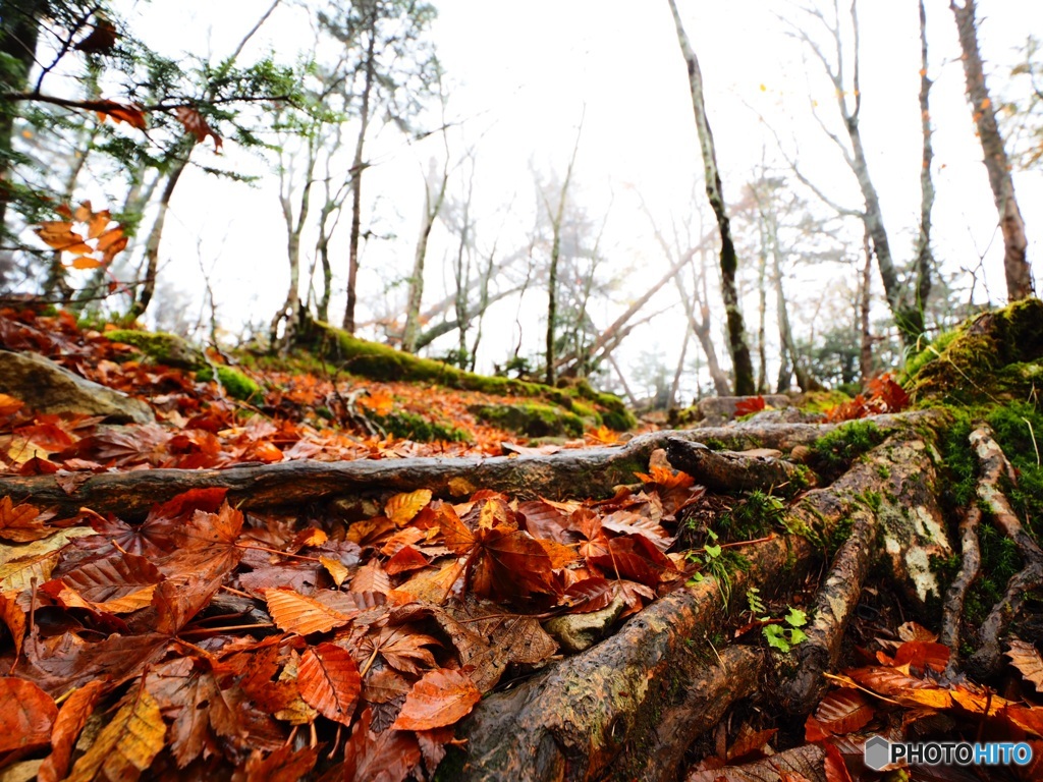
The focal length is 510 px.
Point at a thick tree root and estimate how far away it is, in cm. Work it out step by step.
Position in the image: (827, 619)
Opposite edges: (789, 711), (873, 513)
Apparent span = √((873 - 789)² + (711 - 513)²) = 215 px
Physical span ≈ 20.4 cm
Depth = focal length · physical span / apparent span = 510 · 20.4 / 215 = 48.4 cm
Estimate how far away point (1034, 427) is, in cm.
77.8
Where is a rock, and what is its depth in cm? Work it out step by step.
Position in the image: (584, 625)
Opposite edges: (554, 638), (625, 604)
Apparent span = √((625 - 554)² + (638 - 604)²) = 79 px
Physical span ≈ 6.5 cm
Depth = focal length · physical span / apparent span = 510 · 6.5 / 79 = 42.0 cm
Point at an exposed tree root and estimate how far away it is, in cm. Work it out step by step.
Position in the image: (962, 583)
Opposite edges: (947, 674), (976, 505)
Apparent span = √((976 - 947)² + (674 - 505)²) = 171 px
Physical span ≈ 18.9 cm
Depth = focal length · physical span / apparent span = 510 · 18.9 / 171 = 56.4 cm
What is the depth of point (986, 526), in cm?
62.2
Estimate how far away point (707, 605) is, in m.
0.458
